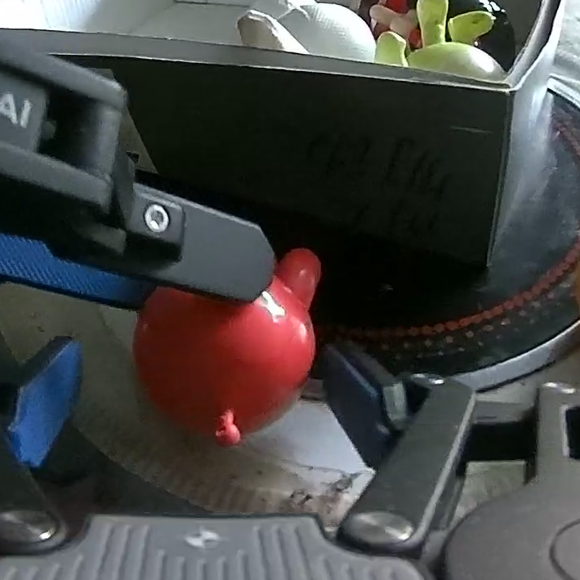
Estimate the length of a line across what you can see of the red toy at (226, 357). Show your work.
Physical size ~ 4.1 cm
Edges: (141, 382), (313, 333)
Size in the image = sqrt((313 - 141)**2 + (382 - 333)**2) = 179 px
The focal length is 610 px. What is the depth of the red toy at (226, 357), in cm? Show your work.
Distance from the camera = focal length * physical size / size in the image = 610 * 4.1 / 179 = 14.0 cm
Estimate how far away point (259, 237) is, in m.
0.136
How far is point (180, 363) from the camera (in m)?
0.131
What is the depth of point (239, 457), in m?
0.156
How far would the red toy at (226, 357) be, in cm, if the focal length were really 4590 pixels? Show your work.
Distance from the camera = focal length * physical size / size in the image = 4590 * 4.1 / 179 = 105.1 cm
